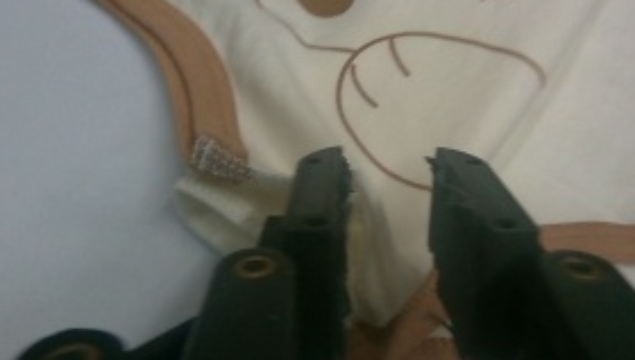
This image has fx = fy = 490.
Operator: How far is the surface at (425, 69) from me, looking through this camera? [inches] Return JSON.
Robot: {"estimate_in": 5.7}
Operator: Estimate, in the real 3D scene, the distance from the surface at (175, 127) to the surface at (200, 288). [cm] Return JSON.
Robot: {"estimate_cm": 4.5}
